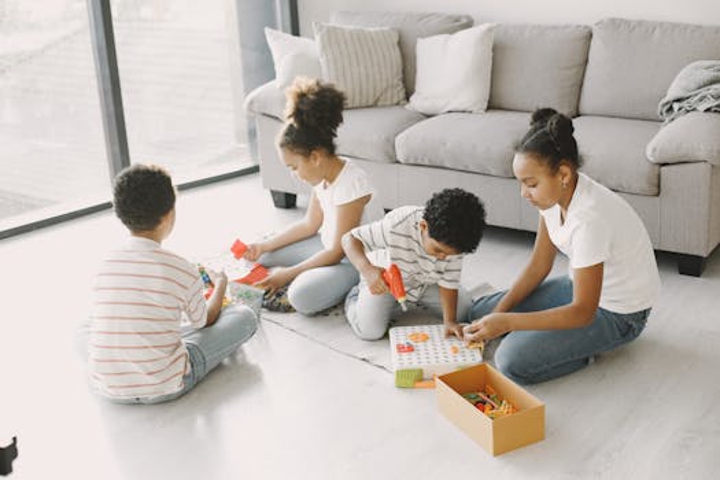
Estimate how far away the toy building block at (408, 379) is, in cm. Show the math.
Edge pixels: (394, 378), (422, 378)
Real size ≈ 8.0 cm
Size in the image = 422 − 394 = 28 px
Focal length ≈ 880 px
Depth = focal length × real size / size in the image = 880 × 8.0 / 28 = 251.4 cm
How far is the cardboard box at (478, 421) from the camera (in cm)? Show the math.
Edge pixels: (447, 373), (535, 443)
Real size ≈ 28.5 cm
Size in the image = √((535 − 447)² + (443 − 373)²) = 112 px
Depth = focal length × real size / size in the image = 880 × 28.5 / 112 = 223.9 cm
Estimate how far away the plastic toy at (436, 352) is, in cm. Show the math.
Edge pixels: (391, 356), (483, 356)
Real size ≈ 26.5 cm
Size in the image = 483 − 391 = 92 px
Depth = focal length × real size / size in the image = 880 × 26.5 / 92 = 253.5 cm
